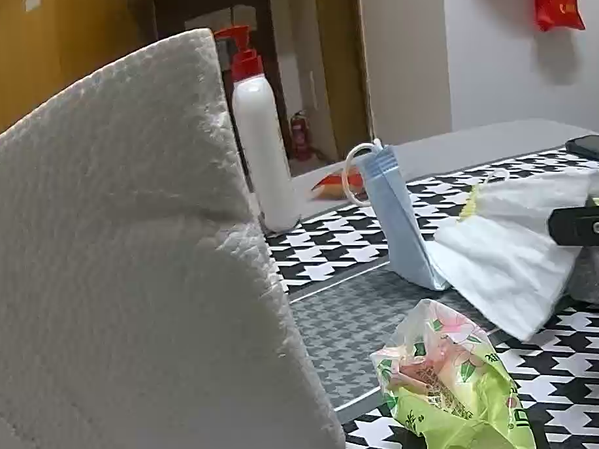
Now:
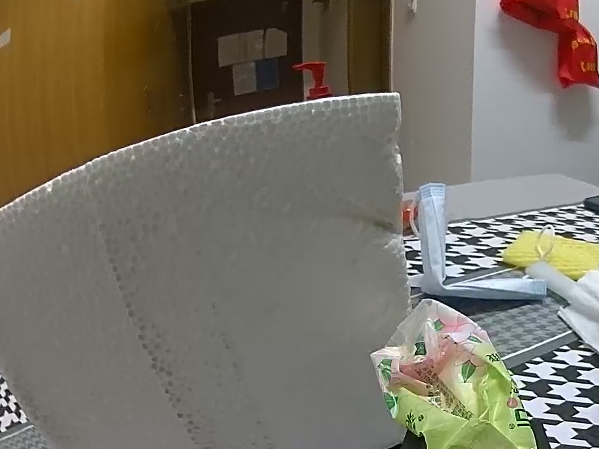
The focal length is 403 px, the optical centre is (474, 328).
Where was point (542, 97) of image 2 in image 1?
[521, 42]
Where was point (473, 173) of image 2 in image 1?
[454, 125]
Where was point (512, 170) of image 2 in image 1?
[495, 119]
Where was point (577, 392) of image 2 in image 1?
[552, 389]
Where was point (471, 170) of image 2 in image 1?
[452, 122]
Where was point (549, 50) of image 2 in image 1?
out of view
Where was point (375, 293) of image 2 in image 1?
[225, 310]
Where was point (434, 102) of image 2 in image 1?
[408, 57]
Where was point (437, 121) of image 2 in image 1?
[413, 76]
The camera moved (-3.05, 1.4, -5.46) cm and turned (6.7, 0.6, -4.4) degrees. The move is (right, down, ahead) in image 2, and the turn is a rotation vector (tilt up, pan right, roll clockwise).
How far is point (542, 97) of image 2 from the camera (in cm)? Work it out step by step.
In image 1: (521, 42)
Lens distortion: too large to triangulate
Estimated depth ≈ 141.1 cm
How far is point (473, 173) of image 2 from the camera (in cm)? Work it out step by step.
In image 1: (454, 125)
Lens distortion: too large to triangulate
Estimated depth ≈ 145.0 cm
